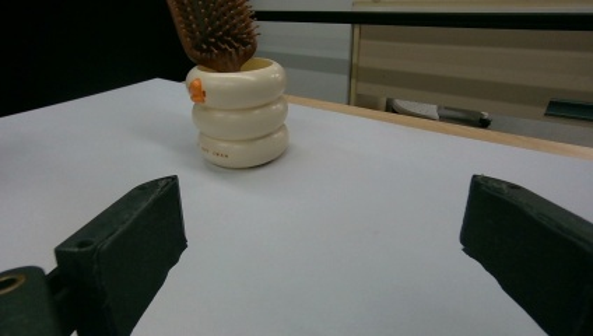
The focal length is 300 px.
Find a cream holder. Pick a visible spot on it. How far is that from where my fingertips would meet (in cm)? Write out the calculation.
Where the fingertips would meet: at (319, 191), depth ~ 11.2 cm
Cream holder: at (239, 112), depth ~ 29.3 cm
Forward = object depth - fingertip depth = 29.3 - 11.2 = 18.1 cm
Right of the fingertips ~ -6.2 cm
Down from the fingertips ~ -6.2 cm
Straight-line distance = sqrt(forward**2 + right**2 + down**2) = sqrt(18.1**2 + (-6.2)**2 + (-6.2)**2) = 20.1 cm
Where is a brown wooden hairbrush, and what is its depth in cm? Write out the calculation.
Location: (214, 27)
Edge pixels: (179, 36), (255, 36)
Span in pixels = 255 - 179 = 76 px
Real span ~ 7.7 cm
Depth = focal length * real span / span in pixels = 300 * 7.7 / 76 = 30.4 cm
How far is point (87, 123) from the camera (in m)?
0.449
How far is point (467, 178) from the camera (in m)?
0.301
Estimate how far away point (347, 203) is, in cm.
27.1
